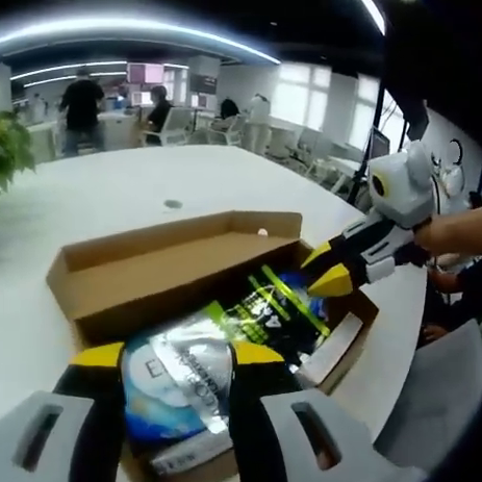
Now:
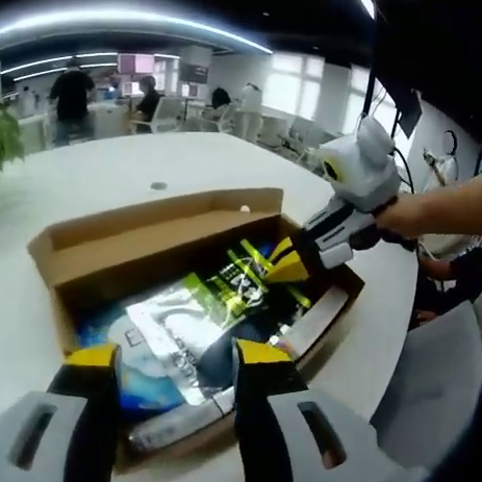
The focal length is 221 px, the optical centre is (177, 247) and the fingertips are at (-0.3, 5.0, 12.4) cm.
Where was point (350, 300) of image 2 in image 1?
[364, 327]
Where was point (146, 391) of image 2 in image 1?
[167, 420]
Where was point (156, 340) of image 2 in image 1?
[178, 371]
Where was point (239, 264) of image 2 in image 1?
[262, 293]
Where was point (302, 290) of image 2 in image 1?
[321, 319]
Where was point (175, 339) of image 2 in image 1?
[197, 369]
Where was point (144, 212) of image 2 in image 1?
[161, 234]
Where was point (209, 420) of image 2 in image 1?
[228, 444]
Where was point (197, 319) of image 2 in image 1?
[220, 349]
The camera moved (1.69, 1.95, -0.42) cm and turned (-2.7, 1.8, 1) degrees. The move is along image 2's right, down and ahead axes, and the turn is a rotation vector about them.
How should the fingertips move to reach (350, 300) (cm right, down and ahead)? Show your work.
Same point in image 1: (364, 327)
Lens distortion: too large to triangulate
Depth by eye ≈ 19.4 cm
Right of the camera ≈ 20.3 cm
Down from the camera ≈ 6.2 cm
From the fingertips = (right, down, depth) − fingertips = (20.3, 6.2, 19.4) − (-0.3, 5.0, 12.4) = (20.6, 1.2, 7.0) cm
Between the fingers? no
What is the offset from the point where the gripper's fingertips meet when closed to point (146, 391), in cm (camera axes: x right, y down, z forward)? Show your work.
Same point in image 1: (167, 420)
Lens distortion: too large to triangulate
Depth by eye ≈ 15.9 cm
Right of the camera ≈ -2.7 cm
Down from the camera ≈ 12.5 cm
From the fingertips = (right, down, depth) − fingertips = (-2.7, 12.5, 15.9) − (-0.3, 5.0, 12.4) = (-2.4, 7.5, 3.5) cm
Between the fingers? no
